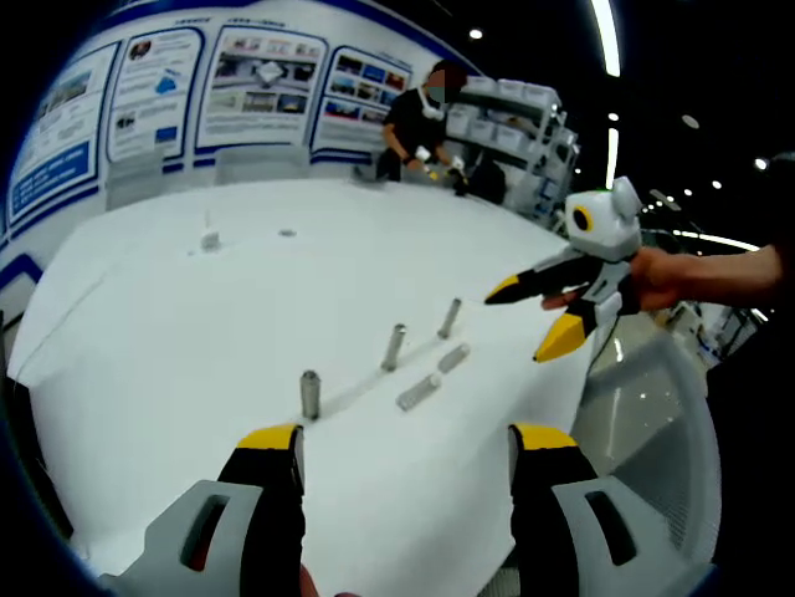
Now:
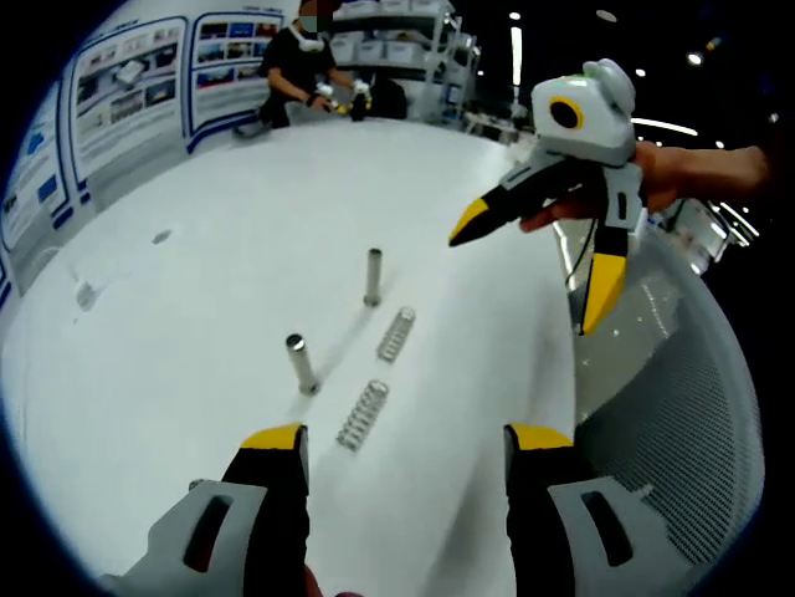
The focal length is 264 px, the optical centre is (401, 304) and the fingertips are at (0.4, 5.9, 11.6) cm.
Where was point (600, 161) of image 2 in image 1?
[602, 257]
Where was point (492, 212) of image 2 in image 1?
[520, 285]
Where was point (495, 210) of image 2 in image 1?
[522, 285]
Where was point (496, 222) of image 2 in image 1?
[522, 294]
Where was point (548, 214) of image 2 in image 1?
[564, 298]
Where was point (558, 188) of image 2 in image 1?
[577, 280]
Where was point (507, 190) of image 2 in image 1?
[535, 273]
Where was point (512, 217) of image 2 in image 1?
[535, 293]
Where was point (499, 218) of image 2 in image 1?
[525, 291]
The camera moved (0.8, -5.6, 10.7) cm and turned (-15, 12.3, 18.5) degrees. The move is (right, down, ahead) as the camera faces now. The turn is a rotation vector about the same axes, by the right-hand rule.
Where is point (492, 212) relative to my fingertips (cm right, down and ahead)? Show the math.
Match in image 1: (520, 285)
Lens distortion: too large to triangulate
Depth ≈ 19.8 cm
Right of the camera ≈ 7.4 cm
Down from the camera ≈ -7.6 cm
Offset = (right, down, depth) - fingertips = (7.4, -7.6, 19.8) - (0.4, 5.9, 11.6) = (7.0, -13.5, 8.2) cm
Would closing now pinch that exact spot? no
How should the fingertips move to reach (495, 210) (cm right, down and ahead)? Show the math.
Match in image 1: (522, 285)
Lens distortion: too large to triangulate
Depth ≈ 19.7 cm
Right of the camera ≈ 7.6 cm
Down from the camera ≈ -7.7 cm
Offset = (right, down, depth) - fingertips = (7.6, -7.7, 19.7) - (0.4, 5.9, 11.6) = (7.2, -13.6, 8.1) cm
Would closing now pinch that exact spot? no
